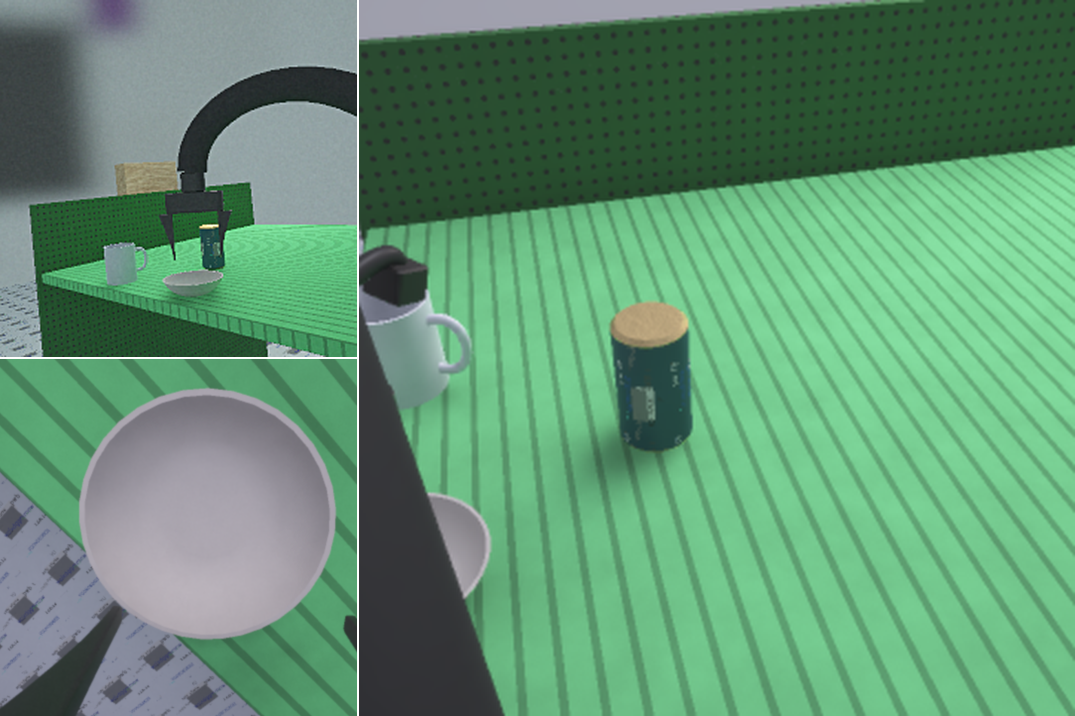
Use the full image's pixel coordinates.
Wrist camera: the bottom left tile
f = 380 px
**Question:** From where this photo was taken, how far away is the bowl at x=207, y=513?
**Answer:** about 232 millimeters

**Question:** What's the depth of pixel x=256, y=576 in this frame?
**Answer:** about 231 millimeters

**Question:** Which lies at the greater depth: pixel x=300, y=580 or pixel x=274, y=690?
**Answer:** pixel x=274, y=690

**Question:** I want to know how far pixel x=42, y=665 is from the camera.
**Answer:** about 1297 millimeters

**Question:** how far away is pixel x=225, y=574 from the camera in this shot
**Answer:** about 239 millimeters

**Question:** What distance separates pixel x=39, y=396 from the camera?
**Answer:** about 230 millimeters

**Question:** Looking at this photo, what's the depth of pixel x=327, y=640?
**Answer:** about 250 millimeters

